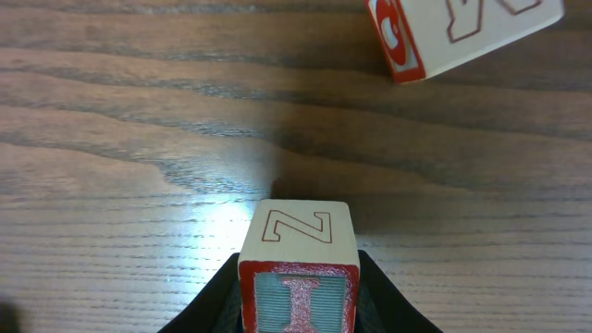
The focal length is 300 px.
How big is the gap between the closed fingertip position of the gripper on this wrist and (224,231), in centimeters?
3.3

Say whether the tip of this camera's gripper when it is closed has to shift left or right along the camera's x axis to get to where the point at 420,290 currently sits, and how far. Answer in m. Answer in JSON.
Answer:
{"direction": "right", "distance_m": 0.048}

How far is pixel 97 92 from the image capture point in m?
0.11

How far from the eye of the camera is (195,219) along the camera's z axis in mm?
113

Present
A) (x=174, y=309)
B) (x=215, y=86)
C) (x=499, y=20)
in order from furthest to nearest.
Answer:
(x=174, y=309) > (x=215, y=86) > (x=499, y=20)

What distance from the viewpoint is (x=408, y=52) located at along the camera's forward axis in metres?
0.07

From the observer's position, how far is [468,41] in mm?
66

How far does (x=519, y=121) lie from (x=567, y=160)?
2.1cm

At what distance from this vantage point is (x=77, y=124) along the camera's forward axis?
0.11m

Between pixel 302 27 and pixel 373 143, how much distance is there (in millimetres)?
45

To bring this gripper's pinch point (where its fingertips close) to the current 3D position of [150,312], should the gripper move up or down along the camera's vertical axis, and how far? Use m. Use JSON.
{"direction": "down", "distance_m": 0.027}

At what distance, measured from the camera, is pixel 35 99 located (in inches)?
4.28

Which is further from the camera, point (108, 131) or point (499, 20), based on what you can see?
point (108, 131)

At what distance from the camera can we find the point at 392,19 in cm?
7.3

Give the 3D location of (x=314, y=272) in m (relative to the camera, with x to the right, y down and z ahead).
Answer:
(0.005, 0.027, 0.075)

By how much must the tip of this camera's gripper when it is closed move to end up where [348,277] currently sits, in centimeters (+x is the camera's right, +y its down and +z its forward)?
(1.4, -0.7, -2.0)

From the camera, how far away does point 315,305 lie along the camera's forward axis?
7.8cm

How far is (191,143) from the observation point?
0.11 meters

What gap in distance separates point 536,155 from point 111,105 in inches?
5.79

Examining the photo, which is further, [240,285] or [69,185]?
[69,185]

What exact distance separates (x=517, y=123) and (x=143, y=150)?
128 millimetres

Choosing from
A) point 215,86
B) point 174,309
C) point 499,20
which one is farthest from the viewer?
point 174,309

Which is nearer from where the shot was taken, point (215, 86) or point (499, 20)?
point (499, 20)

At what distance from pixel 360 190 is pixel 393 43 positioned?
4.9 centimetres

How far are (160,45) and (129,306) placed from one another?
0.10 m

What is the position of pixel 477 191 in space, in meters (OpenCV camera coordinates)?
(0.063, 0.009, 0.102)

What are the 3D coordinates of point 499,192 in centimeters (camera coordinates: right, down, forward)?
(7.1, 1.0, 10.2)
